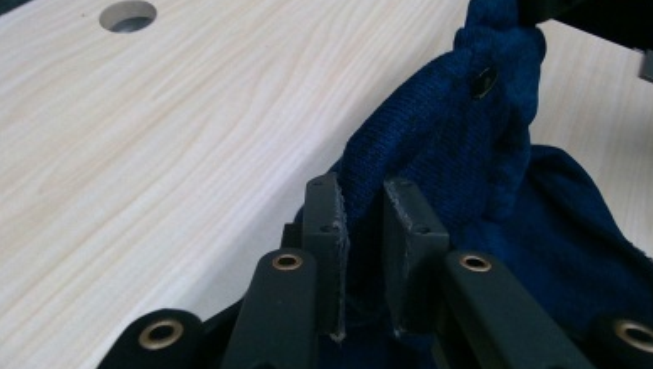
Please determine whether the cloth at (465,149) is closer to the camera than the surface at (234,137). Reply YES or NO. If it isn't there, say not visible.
YES.
